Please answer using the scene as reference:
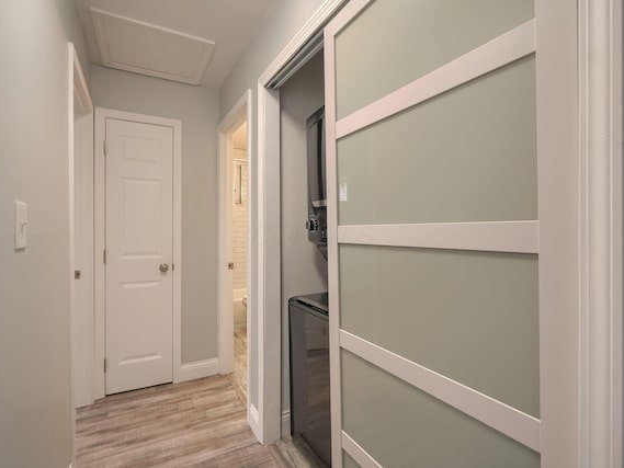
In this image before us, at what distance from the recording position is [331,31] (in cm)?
127

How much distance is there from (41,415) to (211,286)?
5.67ft

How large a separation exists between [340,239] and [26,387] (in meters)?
1.12

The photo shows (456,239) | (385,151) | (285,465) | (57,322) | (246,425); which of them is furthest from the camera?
(246,425)

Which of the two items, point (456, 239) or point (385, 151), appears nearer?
point (456, 239)

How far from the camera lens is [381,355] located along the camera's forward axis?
3.44 feet

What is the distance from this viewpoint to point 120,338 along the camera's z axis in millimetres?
2472

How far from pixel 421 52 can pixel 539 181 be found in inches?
19.6

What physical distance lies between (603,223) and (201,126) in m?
2.83

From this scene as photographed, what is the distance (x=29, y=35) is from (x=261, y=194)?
3.76 feet

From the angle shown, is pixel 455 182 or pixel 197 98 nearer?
pixel 455 182

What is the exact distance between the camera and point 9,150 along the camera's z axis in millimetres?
853

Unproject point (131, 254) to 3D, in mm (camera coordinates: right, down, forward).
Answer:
(-1433, 164, 2509)

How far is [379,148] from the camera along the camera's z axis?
1053mm

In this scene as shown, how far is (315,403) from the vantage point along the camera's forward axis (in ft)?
5.38

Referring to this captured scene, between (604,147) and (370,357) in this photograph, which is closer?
(604,147)

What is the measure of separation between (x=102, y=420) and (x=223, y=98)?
8.47ft

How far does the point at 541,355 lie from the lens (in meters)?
0.63

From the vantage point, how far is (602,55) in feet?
1.73

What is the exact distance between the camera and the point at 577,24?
0.56m

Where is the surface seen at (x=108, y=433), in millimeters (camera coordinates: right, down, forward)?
(-1284, 1255, 1992)

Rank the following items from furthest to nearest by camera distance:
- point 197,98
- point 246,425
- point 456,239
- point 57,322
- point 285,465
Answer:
1. point 197,98
2. point 246,425
3. point 285,465
4. point 57,322
5. point 456,239

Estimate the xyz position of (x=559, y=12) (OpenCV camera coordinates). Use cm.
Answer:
(44, -39, 58)
